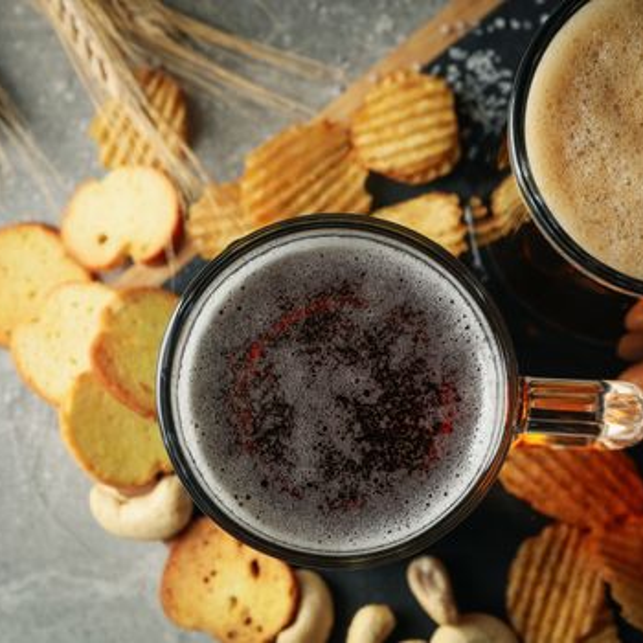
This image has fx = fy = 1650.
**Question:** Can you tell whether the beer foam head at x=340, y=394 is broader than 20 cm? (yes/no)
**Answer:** No

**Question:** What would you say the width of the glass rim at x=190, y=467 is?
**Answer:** I'd say 8.6 cm.

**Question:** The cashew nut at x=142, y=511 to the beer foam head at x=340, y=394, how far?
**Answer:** About 10.9 cm apart.

